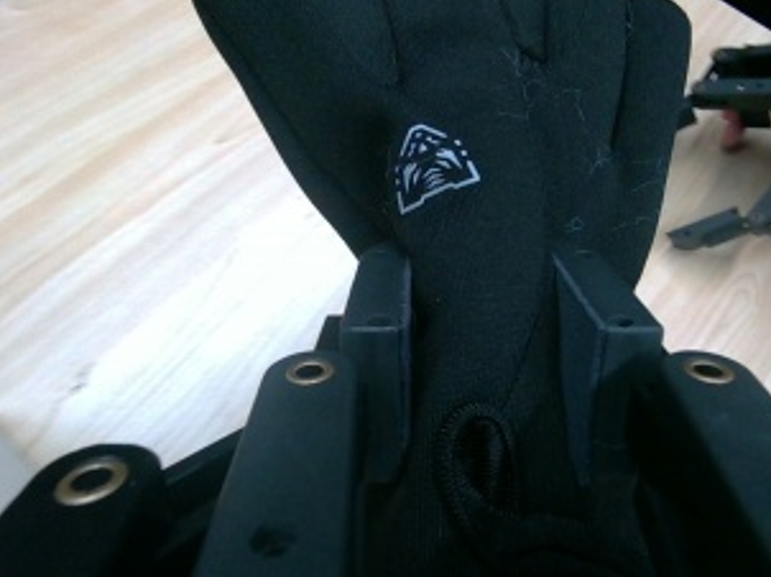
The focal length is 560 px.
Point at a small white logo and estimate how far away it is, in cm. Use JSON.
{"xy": [435, 169], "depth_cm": 10.4}
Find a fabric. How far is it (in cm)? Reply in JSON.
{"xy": [478, 335], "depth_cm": 9.7}
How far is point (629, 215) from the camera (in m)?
0.125
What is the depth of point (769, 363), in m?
0.321
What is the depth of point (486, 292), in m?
0.099
